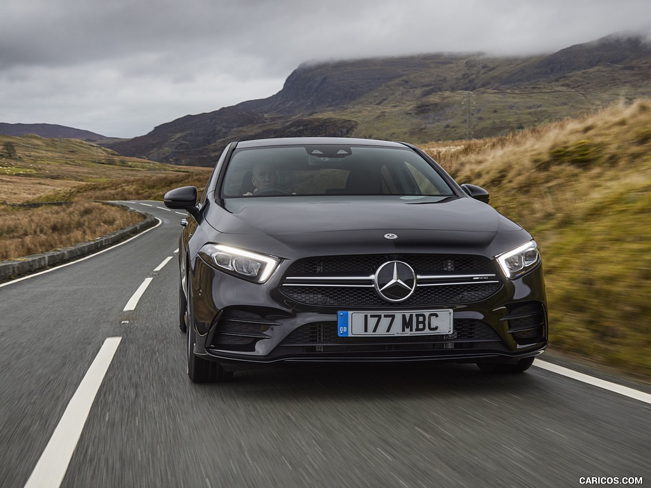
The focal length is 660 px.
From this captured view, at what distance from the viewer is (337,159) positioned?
211 inches

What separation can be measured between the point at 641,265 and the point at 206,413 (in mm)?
4053

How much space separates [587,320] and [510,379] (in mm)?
1691

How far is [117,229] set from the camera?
23328 millimetres

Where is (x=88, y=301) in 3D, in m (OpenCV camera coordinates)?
(-2.92, 0.71, 8.18)

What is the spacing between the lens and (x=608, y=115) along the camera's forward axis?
14.2m

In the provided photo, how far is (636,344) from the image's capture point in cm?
477

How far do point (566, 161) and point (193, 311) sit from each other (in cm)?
996

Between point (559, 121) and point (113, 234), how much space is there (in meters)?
13.4

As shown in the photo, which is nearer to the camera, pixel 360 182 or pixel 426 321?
pixel 426 321

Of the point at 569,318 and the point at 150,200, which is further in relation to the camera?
the point at 150,200

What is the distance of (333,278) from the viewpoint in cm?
357

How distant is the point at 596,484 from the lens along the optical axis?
251 centimetres

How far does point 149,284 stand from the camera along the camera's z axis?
31.8 feet

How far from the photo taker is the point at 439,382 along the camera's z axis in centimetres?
404

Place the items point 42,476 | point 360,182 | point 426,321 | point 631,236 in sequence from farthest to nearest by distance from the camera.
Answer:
point 631,236, point 360,182, point 426,321, point 42,476

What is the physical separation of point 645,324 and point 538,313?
1612 millimetres

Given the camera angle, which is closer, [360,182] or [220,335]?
[220,335]

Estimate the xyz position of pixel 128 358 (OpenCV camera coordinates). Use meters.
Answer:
(-1.48, 0.86, 4.99)

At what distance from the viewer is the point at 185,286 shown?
4965 mm

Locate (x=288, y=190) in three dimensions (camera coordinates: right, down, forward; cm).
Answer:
(-28, -40, 500)

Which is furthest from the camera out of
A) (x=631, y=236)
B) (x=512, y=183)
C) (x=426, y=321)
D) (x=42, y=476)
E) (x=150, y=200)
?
(x=150, y=200)

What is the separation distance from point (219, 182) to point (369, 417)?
2396 millimetres
